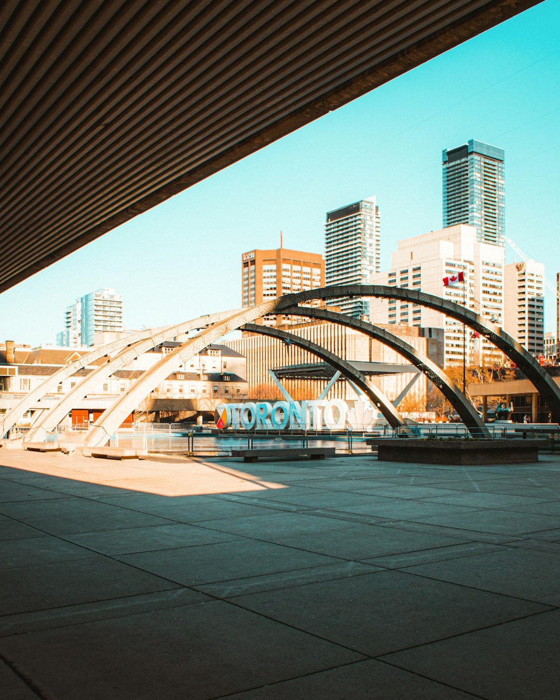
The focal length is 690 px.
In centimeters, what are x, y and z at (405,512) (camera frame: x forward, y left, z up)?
(1239, -225, -292)

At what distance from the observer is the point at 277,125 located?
13.8 m

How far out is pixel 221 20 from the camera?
33.4ft

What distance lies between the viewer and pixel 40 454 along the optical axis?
32274 mm

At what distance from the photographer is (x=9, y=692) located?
14.5ft

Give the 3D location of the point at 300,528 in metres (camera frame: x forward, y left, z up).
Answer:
(10.68, -0.33, -2.77)

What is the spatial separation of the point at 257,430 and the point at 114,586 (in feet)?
177

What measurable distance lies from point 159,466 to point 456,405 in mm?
31049

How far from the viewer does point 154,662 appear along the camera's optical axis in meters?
4.94

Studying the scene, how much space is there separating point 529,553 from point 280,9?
8.11 meters

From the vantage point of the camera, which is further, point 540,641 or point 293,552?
point 293,552

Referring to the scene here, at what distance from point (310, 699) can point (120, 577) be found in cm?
376

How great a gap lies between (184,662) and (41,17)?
31.1 ft

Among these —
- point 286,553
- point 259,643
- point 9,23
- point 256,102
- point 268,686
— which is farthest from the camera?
point 256,102

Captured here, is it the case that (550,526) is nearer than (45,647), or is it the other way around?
(45,647)

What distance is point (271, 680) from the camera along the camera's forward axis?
15.2 ft

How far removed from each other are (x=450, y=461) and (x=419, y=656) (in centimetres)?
2003

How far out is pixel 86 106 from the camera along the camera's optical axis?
525 inches

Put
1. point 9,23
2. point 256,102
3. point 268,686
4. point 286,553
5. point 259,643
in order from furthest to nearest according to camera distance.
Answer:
1. point 256,102
2. point 9,23
3. point 286,553
4. point 259,643
5. point 268,686

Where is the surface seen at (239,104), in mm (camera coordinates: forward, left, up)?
(12924, 744, 4541)

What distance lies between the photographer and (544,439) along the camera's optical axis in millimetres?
32472

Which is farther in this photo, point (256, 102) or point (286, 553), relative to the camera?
point (256, 102)

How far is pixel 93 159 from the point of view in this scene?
1593 centimetres
